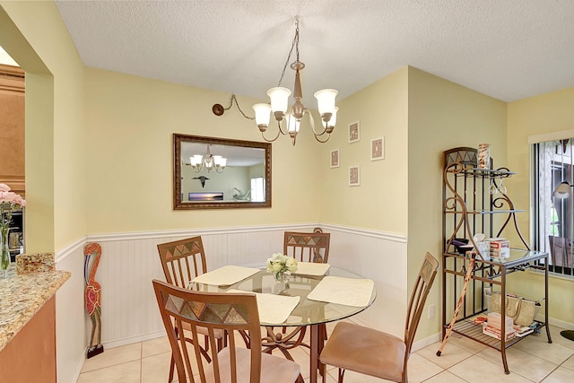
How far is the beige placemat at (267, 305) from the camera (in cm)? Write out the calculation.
Edge pixels: (226, 292), (299, 300)
Actual span ≈ 39.0 cm
Span in pixels = √((299 − 226)² + (300 − 292)²) = 73 px
Focal length ≈ 280 px
Depth = focal length × actual span / span in pixels = 280 × 39.0 / 73 = 149.6 cm
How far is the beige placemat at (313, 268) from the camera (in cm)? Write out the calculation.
Edge pixels: (296, 268), (328, 270)
Actual span ≈ 24.9 cm
Span in pixels = √((328 − 296)² + (270 − 268)²) = 32 px
Depth = focal length × actual span / span in pixels = 280 × 24.9 / 32 = 217.9 cm
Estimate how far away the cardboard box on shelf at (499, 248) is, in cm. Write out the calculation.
Edge pixels: (499, 238), (499, 259)
Actual span ≈ 19.0 cm
Span in pixels = 259 − 238 = 21 px
Depth = focal length × actual span / span in pixels = 280 × 19.0 / 21 = 253.3 cm
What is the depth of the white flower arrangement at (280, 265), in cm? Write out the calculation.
Edge pixels: (266, 267), (297, 267)
Actual span ≈ 21.0 cm
Span in pixels = 297 − 266 = 31 px
Depth = focal length × actual span / span in pixels = 280 × 21.0 / 31 = 189.7 cm
